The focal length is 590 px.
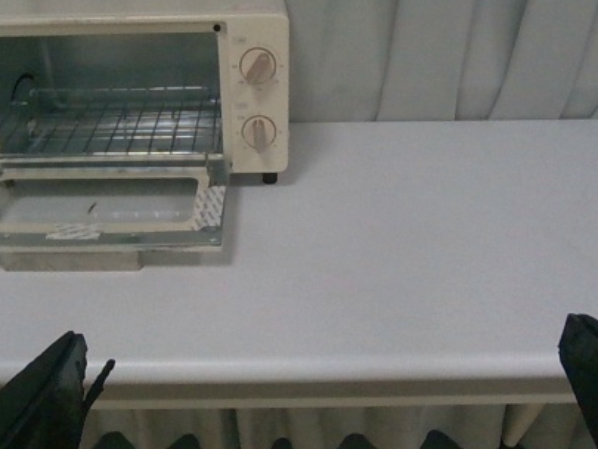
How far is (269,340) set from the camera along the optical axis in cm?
47.6

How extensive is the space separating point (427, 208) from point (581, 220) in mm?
162

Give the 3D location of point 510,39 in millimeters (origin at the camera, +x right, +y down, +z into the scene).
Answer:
(281, -249, 799)

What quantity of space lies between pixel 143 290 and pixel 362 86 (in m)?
0.438

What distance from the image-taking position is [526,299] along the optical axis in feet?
1.775

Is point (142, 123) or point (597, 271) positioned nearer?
point (597, 271)

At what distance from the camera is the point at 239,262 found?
1.875 ft

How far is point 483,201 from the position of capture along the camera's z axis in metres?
0.695

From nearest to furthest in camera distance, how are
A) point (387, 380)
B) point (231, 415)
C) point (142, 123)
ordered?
point (387, 380) → point (142, 123) → point (231, 415)

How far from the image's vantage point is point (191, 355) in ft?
1.523

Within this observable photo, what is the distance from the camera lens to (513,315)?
0.521 m

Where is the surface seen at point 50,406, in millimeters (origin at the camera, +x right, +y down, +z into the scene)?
(-36, 26, 83)

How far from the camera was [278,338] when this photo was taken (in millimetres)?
477

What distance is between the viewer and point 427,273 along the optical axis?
565 millimetres

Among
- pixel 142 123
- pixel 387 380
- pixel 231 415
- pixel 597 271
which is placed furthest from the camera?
pixel 231 415

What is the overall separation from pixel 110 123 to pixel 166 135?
8.3cm

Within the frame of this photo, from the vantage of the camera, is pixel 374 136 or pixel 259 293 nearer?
pixel 259 293

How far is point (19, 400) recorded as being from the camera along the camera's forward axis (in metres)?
0.079

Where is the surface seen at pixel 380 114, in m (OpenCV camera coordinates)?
(0.111, -0.153, 0.820)

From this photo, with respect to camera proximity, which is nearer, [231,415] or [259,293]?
[259,293]

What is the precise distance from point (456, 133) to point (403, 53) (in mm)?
150

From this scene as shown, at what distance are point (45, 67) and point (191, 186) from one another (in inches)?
10.82

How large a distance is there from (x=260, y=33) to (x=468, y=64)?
1.169ft
